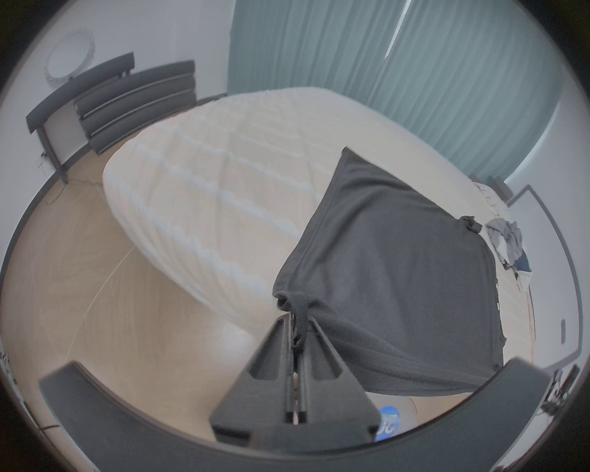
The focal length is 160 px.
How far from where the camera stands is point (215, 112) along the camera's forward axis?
1.024 feet

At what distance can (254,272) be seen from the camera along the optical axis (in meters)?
0.160

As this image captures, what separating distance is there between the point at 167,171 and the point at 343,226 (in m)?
0.267

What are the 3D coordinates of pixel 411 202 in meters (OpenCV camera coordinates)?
(0.228, -0.065, 0.265)

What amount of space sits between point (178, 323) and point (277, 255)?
1.724 feet

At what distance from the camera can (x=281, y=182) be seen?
0.747 feet

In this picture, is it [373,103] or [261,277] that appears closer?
[261,277]

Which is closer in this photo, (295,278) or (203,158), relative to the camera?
(295,278)

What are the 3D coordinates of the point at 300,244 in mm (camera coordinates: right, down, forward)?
(7, 9, 181)

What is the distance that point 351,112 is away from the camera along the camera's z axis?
62.7cm

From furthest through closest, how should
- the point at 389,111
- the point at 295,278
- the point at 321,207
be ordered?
the point at 389,111
the point at 321,207
the point at 295,278

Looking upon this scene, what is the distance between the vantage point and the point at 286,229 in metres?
0.189

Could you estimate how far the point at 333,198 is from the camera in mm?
221

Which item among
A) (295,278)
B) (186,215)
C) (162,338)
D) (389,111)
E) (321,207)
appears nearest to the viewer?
(295,278)

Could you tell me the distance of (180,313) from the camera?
1.450 ft

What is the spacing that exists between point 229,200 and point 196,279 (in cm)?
10.7

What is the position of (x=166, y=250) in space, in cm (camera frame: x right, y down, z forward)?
(-16.6, 1.8, 17.3)

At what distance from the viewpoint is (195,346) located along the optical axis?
405mm

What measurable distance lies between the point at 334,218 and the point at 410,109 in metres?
1.653

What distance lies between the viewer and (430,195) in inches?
13.71

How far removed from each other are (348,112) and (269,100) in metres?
0.401

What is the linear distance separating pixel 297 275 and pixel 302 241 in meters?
0.045

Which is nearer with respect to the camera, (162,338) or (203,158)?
(203,158)
